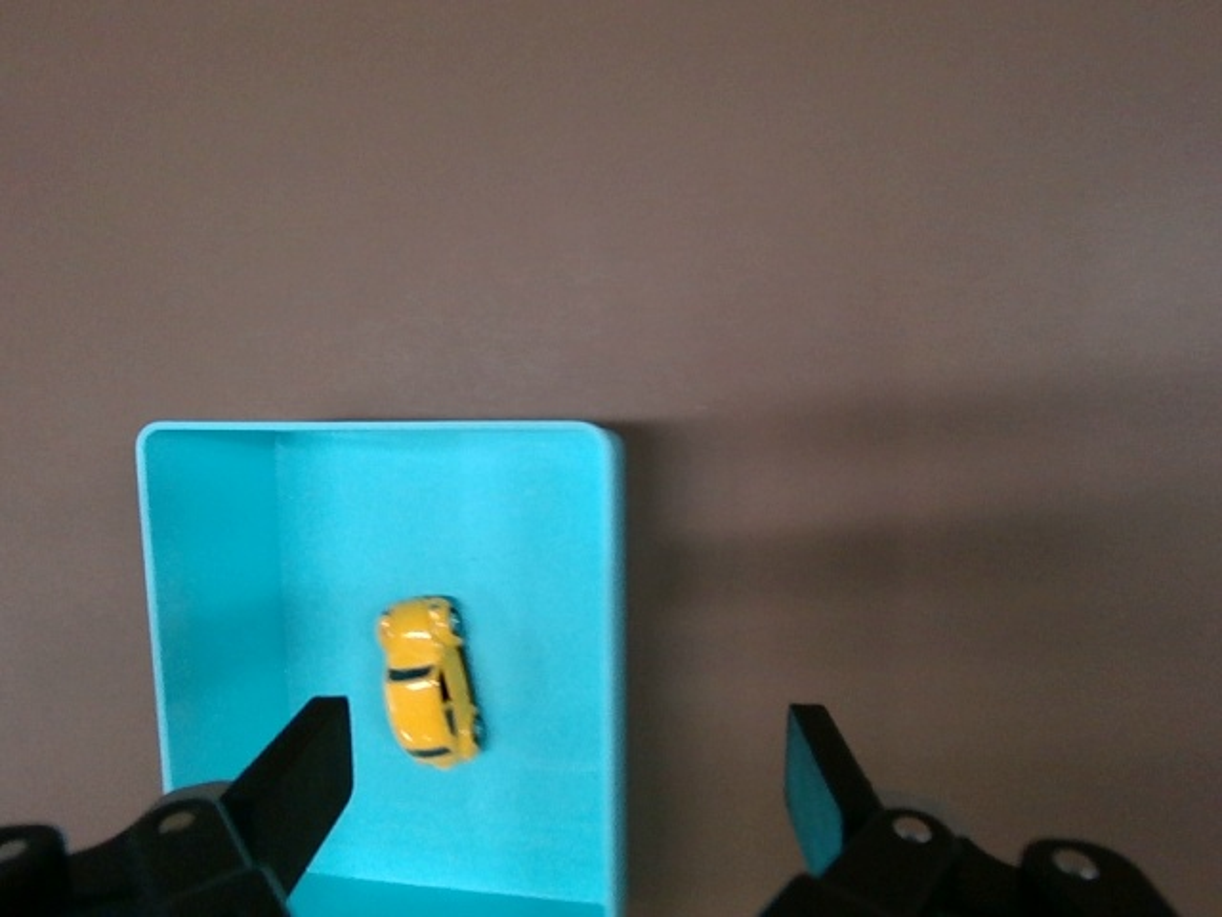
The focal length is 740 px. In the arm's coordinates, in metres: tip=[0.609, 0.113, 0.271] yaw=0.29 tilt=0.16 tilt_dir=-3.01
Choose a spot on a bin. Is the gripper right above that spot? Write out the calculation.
Bin: pixel (608, 575)
Where the gripper would land: (673, 542)
Error right in the picture ≈ -0.023 m
Error up in the picture ≈ 0.000 m
Picture right, in the arm's axes = (cos(yaw), sin(yaw)) = (cos(0.29), sin(0.29)) = (0.958, 0.286)
Picture up, in the arm's axes = (-sin(yaw), cos(yaw)) = (-0.286, 0.958)
Move = error right · picture right + error up · picture up = -0.023 · (0.958, 0.286) + 0.000 · (-0.286, 0.958) = (-0.022, -0.007) m
Goal = tip + move = (0.609, 0.113) + (-0.022, -0.007) = (0.587, 0.106) m
Distance to move = √((-0.022)² + (-0.007)²) = 0.023 m
Lined up (within 0.02 m)? 0.023 ≥ 0.02, so no
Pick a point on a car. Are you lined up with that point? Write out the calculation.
Car: pixel (424, 681)
Where the gripper would land: (673, 542)
Error right in the picture ≈ -0.144 m
Error up in the picture ≈ -0.078 m
Picture right, in the arm's axes = (cos(yaw), sin(yaw)) = (cos(0.29), sin(0.29)) = (0.958, 0.286)
Picture up, in the arm's axes = (-sin(yaw), cos(yaw)) = (-0.286, 0.958)
Move = error right · picture right + error up · picture up = -0.144 · (0.958, 0.286) + (-0.078) · (-0.286, 0.958) = (-0.116, -0.116) m
Goal = tip + move = (0.609, 0.113) + (-0.116, -0.116) = (0.493, -0.003) m
Distance to move = √((-0.116)² + (-0.116)²) = 0.164 m
Lined up (within 0.02 m)? 0.164 ≥ 0.02, so no
